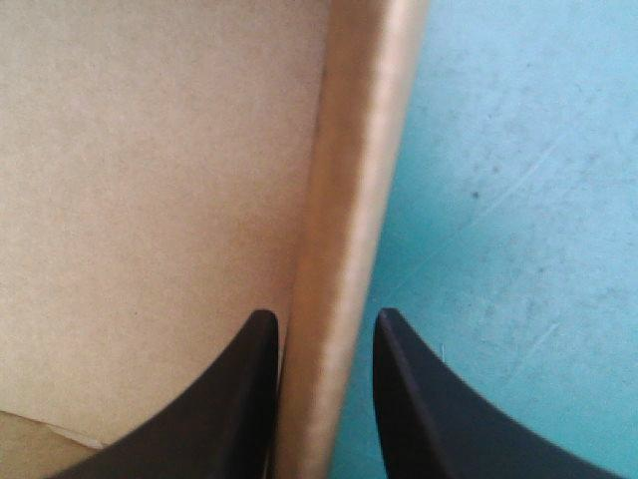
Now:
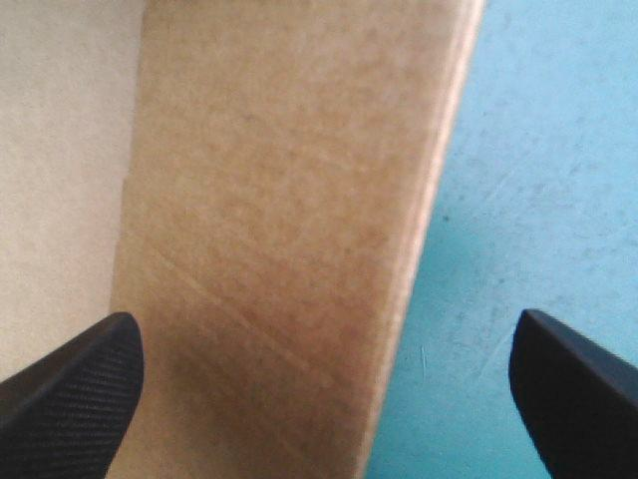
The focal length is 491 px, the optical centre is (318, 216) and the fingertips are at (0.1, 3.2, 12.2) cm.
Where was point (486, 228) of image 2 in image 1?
[525, 206]
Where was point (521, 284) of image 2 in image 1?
[565, 275]
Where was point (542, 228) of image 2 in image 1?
[595, 207]
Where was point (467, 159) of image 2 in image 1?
[503, 121]
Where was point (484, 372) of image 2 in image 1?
[517, 376]
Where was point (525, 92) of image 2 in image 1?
[581, 37]
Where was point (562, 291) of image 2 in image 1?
[615, 284]
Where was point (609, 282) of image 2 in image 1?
out of view
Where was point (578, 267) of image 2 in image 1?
[636, 255]
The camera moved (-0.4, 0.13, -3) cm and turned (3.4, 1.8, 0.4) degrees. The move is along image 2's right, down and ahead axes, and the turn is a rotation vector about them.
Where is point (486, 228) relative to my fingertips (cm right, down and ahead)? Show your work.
Same point in image 1: (525, 206)
Lens distortion: small
With the camera's turn undone = (525, 206) rotated by (-3.4, -1.8, -0.4) degrees = (507, 234)
Parallax in x = 507 − 486 = 21 px
Pixels from centre = 507 − 318 = 189 px
Depth = (focal length × move right − pixels from centre × move ahead) / parallax = (491 × (-0.4) − 189 × (-3)) / 21 = (-196.4 − (-567)) / 21 = 370.6 / 21 = 17.6 cm
Right of the camera = (x − centre x) × depth / focal length = (486 − 318) × 17.6 / 491 = 6.0 cm
Down from the camera = (y − centre y) × depth / focal length = (228 − 216) × 17.6 / 491 = 0.4 cm
From the fingertips = (right, down, depth) − fingertips = (6.0, 0.4, 17.6) − (0.1, 3.2, 12.2) = (5.9, -2.8, 5.4) cm
Is that point where the fingertips would close? no
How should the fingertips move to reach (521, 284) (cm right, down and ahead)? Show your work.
Same point in image 1: (565, 275)
Lens distortion: small
With the camera's turn undone = (565, 275) rotated by (-3.4, -1.8, -0.4) degrees = (549, 302)
Parallax in x = 549 − 521 = 28 px
Pixels from centre = 549 − 318 = 231 px
Depth = (focal length × move right − pixels from centre × move ahead) / parallax = (491 × (-0.4) − 231 × (-3)) / 28 = (-196.4 − (-693)) / 28 = 496.6 / 28 = 17.7 cm
Right of the camera = (x − centre x) × depth / focal length = (521 − 318) × 17.7 / 491 = 7.3 cm
Down from the camera = (y − centre y) × depth / focal length = (284 − 216) × 17.7 / 491 = 2.5 cm
From the fingertips = (right, down, depth) − fingertips = (7.3, 2.5, 17.7) − (0.1, 3.2, 12.2) = (7.2, -0.7, 5.5) cm
Is that point where the fingertips would close? no
